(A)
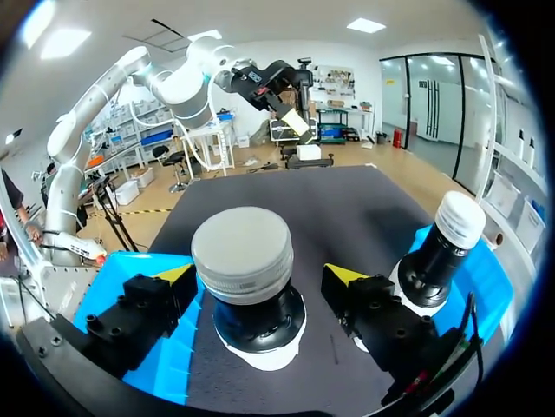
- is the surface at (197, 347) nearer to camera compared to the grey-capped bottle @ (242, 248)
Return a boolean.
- false
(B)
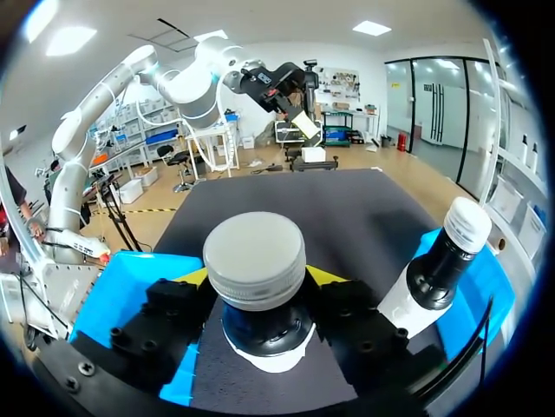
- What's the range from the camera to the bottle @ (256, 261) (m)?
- about 0.073 m
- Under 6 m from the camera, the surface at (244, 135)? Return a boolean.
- true
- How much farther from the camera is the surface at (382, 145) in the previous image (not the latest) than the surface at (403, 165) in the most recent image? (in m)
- 0.868 m
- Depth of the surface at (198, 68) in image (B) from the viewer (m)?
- about 0.308 m
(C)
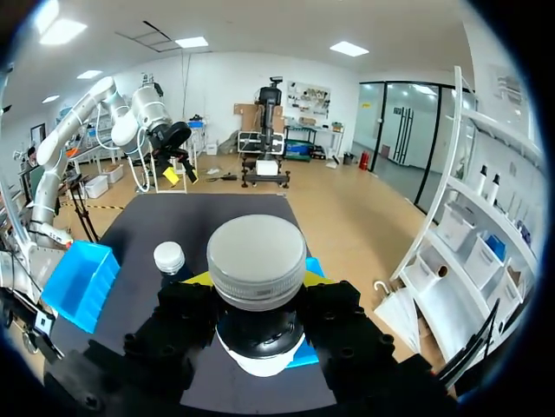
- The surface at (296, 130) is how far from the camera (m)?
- about 3.958 m
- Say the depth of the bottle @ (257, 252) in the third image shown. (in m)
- about 0.073 m
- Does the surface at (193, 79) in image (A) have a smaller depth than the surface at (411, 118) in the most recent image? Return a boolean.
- true
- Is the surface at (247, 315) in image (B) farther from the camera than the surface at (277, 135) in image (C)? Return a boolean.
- false
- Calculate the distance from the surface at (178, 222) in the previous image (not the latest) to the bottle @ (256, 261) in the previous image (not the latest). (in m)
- about 0.401 m
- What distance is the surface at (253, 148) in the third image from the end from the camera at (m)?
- about 3.512 m
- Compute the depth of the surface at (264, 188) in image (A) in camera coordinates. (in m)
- about 0.519 m
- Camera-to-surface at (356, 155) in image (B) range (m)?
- about 3.031 m
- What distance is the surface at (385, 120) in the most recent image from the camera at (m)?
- about 3.114 m
